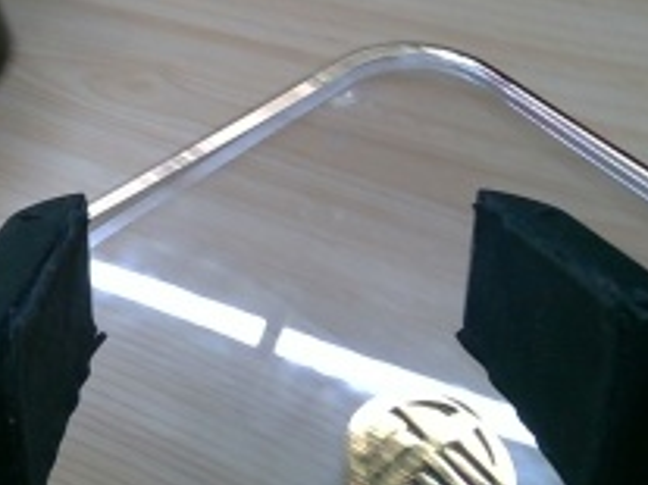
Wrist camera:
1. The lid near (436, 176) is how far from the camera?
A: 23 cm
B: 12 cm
A: 23 cm
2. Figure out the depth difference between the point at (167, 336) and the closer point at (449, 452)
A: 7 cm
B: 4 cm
B: 4 cm
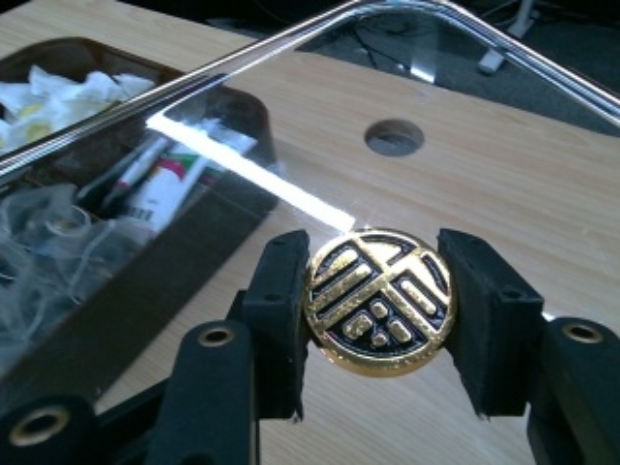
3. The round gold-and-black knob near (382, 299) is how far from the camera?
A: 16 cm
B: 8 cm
B: 8 cm
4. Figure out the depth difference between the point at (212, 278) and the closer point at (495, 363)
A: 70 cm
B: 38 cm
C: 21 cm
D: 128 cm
C: 21 cm
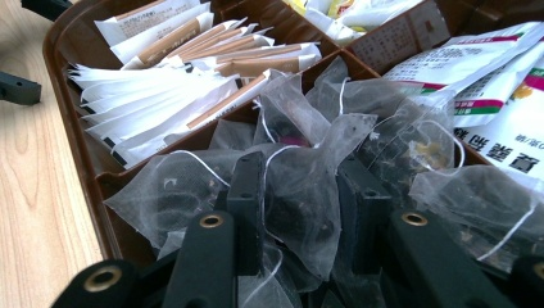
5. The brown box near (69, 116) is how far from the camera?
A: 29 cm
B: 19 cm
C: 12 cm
C: 12 cm
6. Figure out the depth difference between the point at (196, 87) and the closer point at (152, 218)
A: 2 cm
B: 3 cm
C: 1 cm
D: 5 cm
B: 3 cm
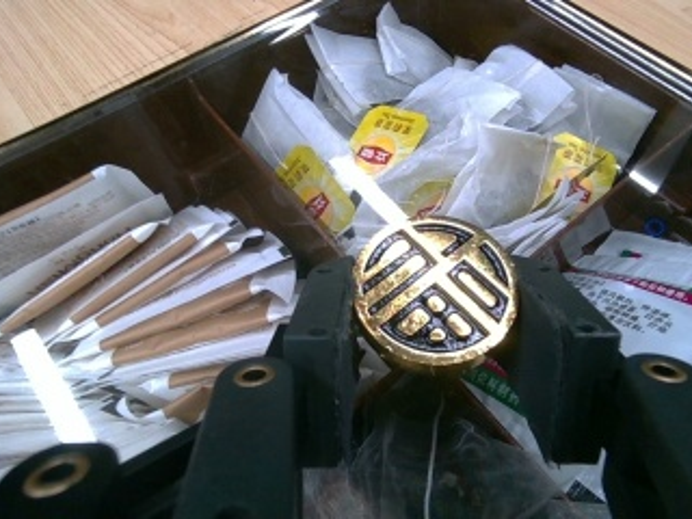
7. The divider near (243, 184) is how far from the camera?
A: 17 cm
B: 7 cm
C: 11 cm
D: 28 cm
A: 17 cm
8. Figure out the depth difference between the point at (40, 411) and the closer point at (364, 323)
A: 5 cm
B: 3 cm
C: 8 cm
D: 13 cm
B: 3 cm
